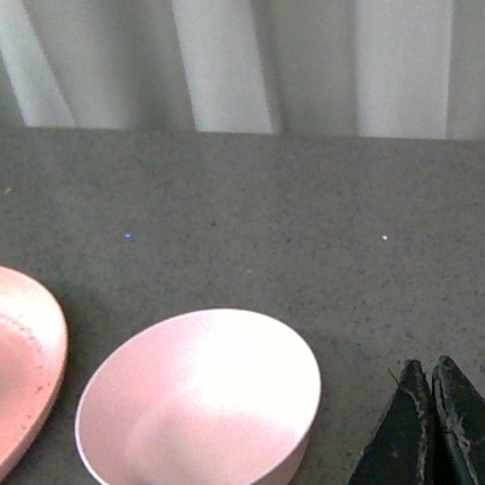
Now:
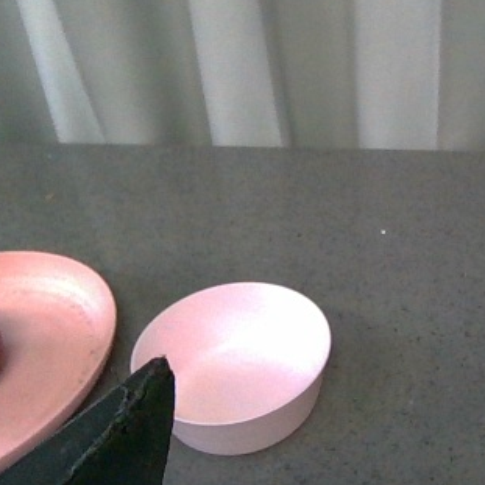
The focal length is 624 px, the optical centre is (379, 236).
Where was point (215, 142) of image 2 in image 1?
[199, 127]
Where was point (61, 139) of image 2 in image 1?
[27, 122]
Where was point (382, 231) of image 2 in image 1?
[384, 237]
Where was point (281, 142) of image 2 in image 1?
[272, 128]
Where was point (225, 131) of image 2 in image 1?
[209, 115]
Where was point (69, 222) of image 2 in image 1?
[28, 221]
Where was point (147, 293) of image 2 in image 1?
[111, 311]
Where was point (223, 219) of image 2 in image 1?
[203, 219]
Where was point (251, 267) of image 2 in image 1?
[233, 280]
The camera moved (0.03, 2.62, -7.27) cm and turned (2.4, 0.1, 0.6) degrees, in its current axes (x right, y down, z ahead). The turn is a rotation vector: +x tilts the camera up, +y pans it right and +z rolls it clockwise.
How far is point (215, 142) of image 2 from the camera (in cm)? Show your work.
Same point in image 1: (199, 127)
Lens distortion: small
With the camera's turn undone = (199, 127) rotated by (-2.4, -0.1, -0.6) degrees = (198, 156)
Disparity in x = 198 − 215 = -17 px
Pixels from centre = 198 − 379 = -181 px
Depth = (focal length × move right − pixels from centre × move ahead) / disparity = (624 × 0.03 − (-181) × (-7.27)) / (-17) = (18.72 − 1315.87) / (-17) = -1297.15 / (-17) = 76.3 cm
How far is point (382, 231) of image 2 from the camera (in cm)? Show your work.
Same point in image 1: (384, 237)
Lens distortion: small
With the camera's turn undone = (384, 237) rotated by (-2.4, -0.1, -0.6) degrees = (383, 263)
Disparity in y = 263 − 231 = 32 px
Pixels from centre = 263 − 236 = 27 px
Depth = (focal length × move down − pixels from centre × move ahead) / disparity = (624 × 2.62 − 27 × (-7.27)) / 32 = (1634.88 − (-196.29)) / 32 = 1831.17 / 32 = 57.2 cm
